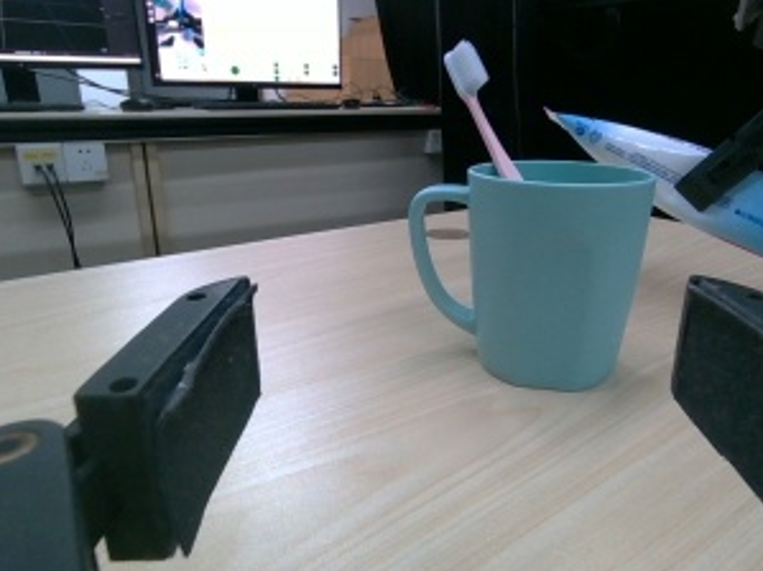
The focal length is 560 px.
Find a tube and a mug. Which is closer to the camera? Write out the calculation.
Tube: at (736, 197), depth ≈ 32.1 cm
Mug: at (547, 274), depth ≈ 24.3 cm
Depths: 24.3 < 32.1
Closer: mug
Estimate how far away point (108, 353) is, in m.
0.302
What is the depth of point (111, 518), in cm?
6.4
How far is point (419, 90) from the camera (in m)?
1.699
